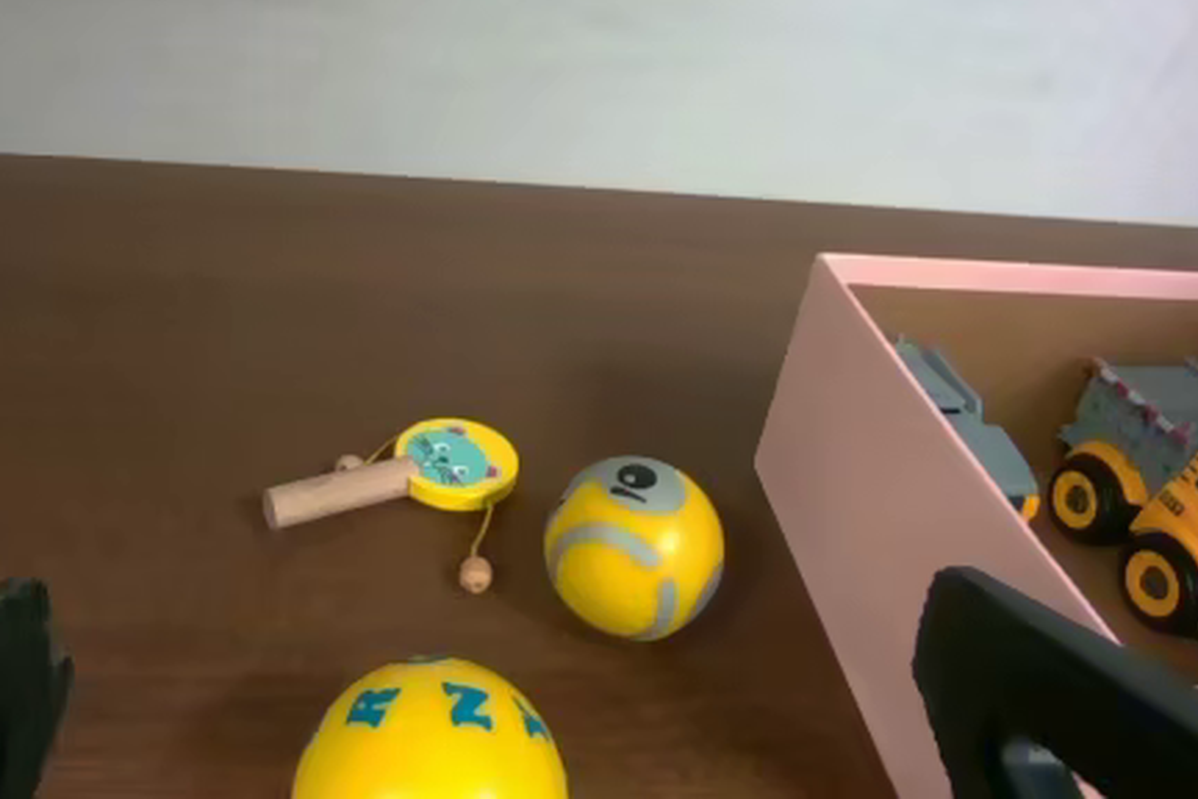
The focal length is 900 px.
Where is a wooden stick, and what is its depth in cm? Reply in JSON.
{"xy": [309, 497], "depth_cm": 32.5}
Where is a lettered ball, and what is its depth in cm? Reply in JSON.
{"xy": [636, 536], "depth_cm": 27.3}
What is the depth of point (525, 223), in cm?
56.9
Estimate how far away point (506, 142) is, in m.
0.609
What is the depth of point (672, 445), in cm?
39.3
